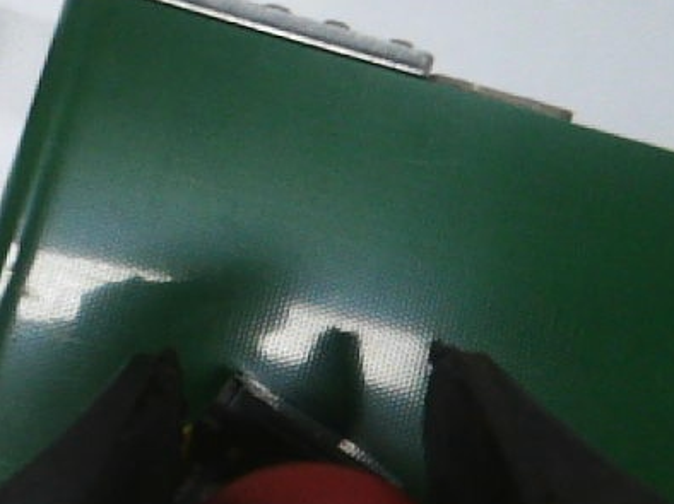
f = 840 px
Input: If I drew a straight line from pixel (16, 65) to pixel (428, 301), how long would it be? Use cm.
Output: about 13.9 centimeters
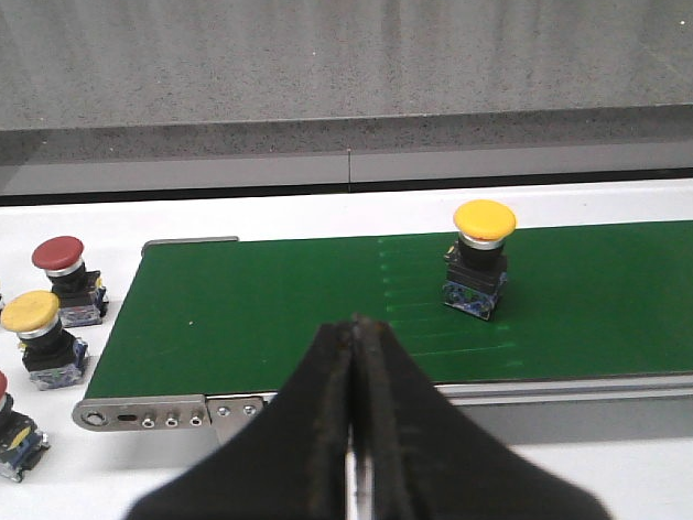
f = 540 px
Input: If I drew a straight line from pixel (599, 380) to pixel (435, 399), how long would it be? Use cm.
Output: about 29.8 centimeters
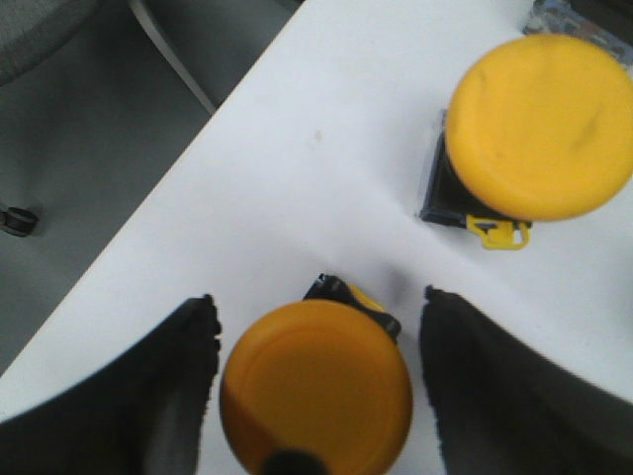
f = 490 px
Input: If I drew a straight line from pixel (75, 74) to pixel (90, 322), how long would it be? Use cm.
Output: about 93.7 centimeters
